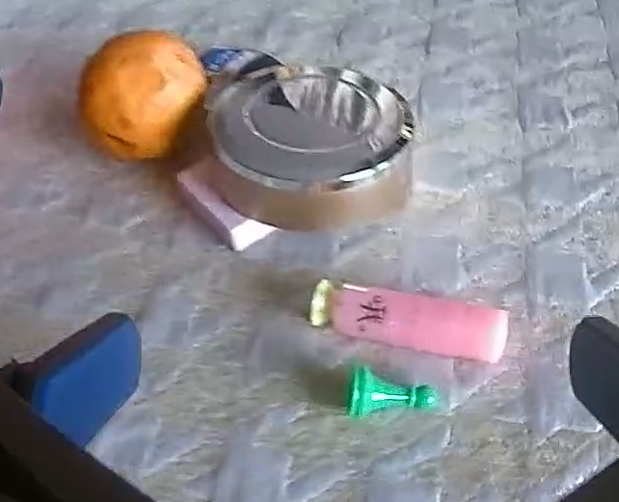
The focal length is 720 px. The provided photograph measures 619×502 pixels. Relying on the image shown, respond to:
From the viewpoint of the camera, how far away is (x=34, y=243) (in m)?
0.282

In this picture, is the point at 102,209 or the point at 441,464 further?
the point at 102,209

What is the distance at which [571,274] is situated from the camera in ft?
0.770

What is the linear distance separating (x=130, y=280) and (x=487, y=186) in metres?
0.139

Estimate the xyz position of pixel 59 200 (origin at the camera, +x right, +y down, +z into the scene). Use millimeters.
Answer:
(-108, -19, 297)

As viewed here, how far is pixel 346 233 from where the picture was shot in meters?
0.263

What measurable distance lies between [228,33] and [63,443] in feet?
1.055

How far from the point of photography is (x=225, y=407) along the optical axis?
0.222 m

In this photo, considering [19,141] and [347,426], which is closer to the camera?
[347,426]

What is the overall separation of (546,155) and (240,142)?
0.120 m

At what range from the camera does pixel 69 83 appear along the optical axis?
35.8 cm

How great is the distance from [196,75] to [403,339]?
13.9cm

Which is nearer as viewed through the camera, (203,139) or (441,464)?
(441,464)

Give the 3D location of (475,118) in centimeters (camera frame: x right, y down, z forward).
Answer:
(7.0, -5.5, 29.4)

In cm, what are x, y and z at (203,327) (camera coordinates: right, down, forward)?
(-3.6, 2.6, 24.4)

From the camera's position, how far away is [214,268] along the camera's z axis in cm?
26.1

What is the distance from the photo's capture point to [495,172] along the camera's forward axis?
0.890ft

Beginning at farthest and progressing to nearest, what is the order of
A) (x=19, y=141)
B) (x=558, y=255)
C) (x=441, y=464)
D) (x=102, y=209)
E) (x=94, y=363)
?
(x=19, y=141) > (x=102, y=209) > (x=558, y=255) > (x=441, y=464) > (x=94, y=363)

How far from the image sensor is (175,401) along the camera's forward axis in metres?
0.226

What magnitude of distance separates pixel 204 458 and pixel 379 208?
0.109m

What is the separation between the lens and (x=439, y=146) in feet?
0.938

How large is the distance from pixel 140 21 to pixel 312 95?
0.167m

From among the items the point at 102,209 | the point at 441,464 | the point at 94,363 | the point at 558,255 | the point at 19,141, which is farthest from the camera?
the point at 19,141
